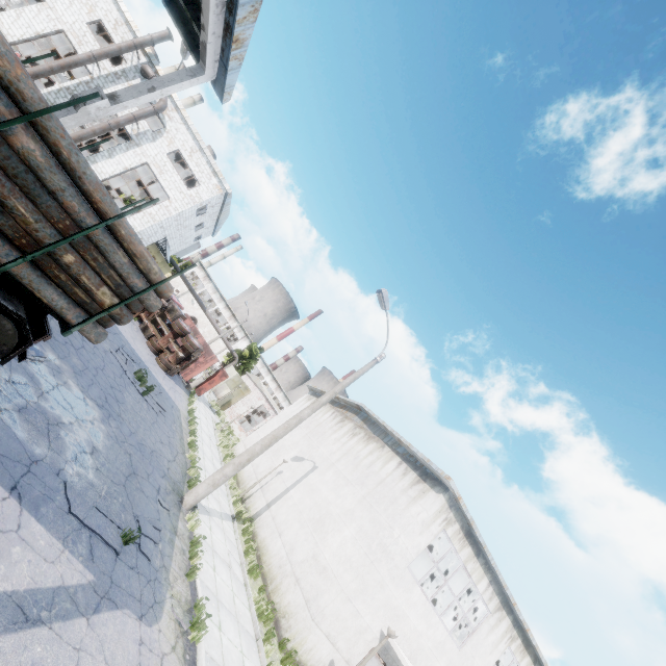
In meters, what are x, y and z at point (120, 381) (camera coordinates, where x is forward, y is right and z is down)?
(12.95, -8.27, 1.88)

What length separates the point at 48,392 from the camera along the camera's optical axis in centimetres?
780

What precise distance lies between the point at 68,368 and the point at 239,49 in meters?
9.84

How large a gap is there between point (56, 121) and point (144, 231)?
24.5 metres

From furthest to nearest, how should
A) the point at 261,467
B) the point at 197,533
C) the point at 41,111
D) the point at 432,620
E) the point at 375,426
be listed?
the point at 261,467
the point at 375,426
the point at 432,620
the point at 197,533
the point at 41,111

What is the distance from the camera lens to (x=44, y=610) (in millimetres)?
4441

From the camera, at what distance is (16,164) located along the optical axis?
438 cm

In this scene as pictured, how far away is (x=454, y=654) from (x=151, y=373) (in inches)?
772

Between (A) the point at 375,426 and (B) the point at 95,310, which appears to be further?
(A) the point at 375,426

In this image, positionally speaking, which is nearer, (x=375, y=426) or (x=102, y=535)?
(x=102, y=535)

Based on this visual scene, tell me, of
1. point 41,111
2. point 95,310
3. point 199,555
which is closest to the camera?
point 41,111

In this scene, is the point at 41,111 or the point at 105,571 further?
the point at 105,571

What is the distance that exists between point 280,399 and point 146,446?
2454 inches

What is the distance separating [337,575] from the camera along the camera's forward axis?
40.2ft

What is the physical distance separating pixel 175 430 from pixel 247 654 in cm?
959

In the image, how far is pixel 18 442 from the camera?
591cm

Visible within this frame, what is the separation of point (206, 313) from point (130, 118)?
1073 inches

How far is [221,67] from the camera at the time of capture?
936 cm

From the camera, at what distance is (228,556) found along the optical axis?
11.7 metres

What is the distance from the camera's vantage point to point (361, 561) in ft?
40.4

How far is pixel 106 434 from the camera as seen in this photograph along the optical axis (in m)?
9.18

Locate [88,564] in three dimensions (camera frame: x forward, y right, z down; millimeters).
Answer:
(5660, -4148, 3936)

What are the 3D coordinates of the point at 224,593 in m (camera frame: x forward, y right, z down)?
(9.73, -3.18, 7.61)
